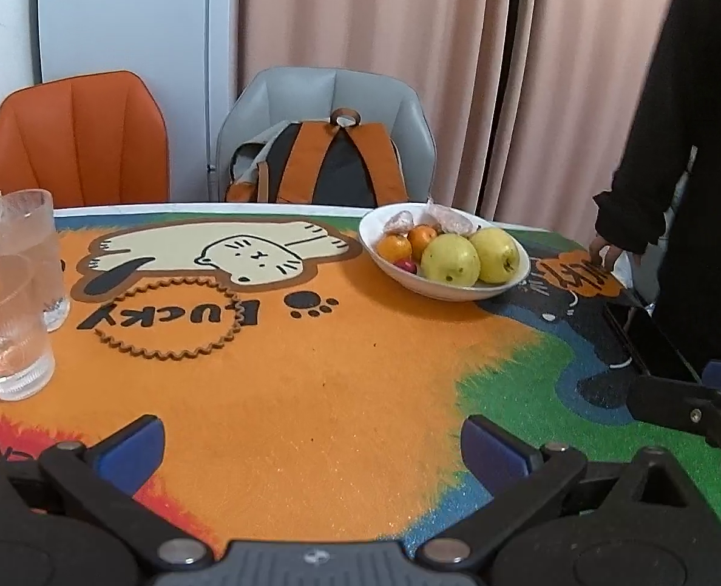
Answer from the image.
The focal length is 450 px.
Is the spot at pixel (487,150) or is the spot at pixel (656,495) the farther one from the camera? the spot at pixel (487,150)
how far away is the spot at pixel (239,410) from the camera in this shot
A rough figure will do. about 33cm
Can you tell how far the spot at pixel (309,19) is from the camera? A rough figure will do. about 138cm
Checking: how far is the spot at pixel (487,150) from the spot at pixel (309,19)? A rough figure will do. about 85cm
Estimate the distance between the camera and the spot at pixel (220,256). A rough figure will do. about 51cm
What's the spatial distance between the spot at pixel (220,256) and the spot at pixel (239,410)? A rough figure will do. about 24cm
